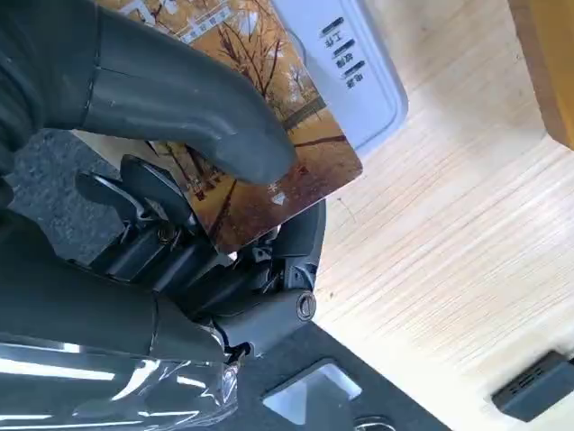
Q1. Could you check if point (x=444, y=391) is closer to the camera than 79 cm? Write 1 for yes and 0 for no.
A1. 1

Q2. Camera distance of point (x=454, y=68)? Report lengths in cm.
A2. 17.2 cm or so.

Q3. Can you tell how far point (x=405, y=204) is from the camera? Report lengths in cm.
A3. 20.8 cm, roughly.

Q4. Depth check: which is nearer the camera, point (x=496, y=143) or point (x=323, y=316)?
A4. Point (x=496, y=143) is the nearer one.

